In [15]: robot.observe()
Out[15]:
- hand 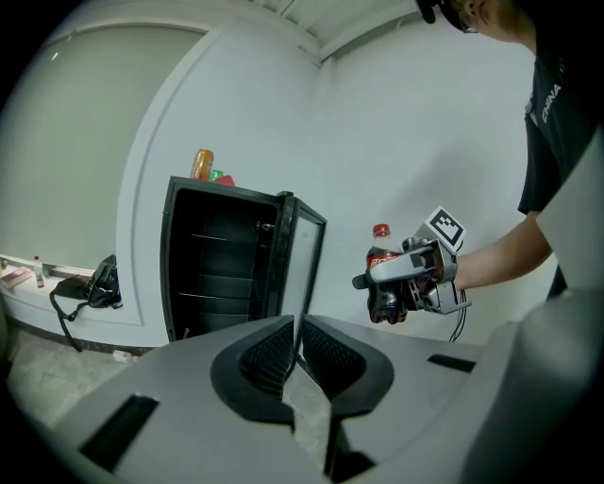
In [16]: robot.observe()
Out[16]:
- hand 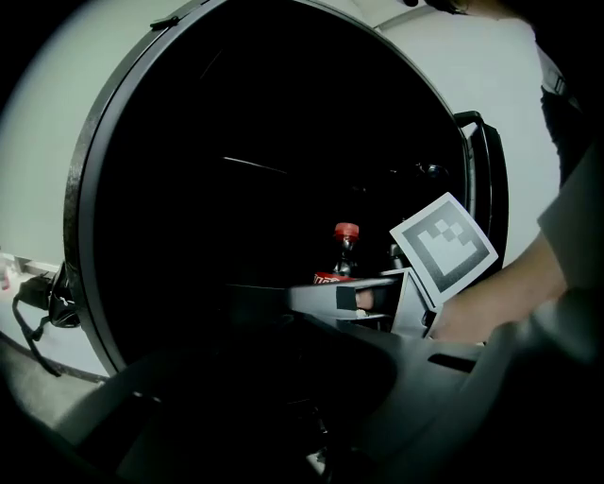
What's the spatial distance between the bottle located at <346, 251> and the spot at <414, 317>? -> 9.8 centimeters
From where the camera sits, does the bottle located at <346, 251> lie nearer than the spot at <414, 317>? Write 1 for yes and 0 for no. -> 0
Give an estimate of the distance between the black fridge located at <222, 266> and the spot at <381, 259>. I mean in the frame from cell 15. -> 74.0 centimeters
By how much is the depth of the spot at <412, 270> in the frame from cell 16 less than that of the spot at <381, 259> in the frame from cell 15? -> 11.3 centimeters
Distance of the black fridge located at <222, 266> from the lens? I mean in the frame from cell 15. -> 68.9 centimeters
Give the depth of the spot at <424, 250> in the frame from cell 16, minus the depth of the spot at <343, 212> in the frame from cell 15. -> -65.1 centimeters
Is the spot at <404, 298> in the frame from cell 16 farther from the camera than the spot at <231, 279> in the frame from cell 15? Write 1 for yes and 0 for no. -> 0
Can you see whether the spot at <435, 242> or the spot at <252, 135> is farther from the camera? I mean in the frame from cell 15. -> The spot at <252, 135>
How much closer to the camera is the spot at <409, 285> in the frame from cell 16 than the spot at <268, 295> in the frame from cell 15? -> 38.3 centimeters
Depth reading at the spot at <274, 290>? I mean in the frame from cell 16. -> 35.2 centimeters
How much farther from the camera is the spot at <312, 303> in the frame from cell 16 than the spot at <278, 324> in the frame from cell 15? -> 3.5 centimeters
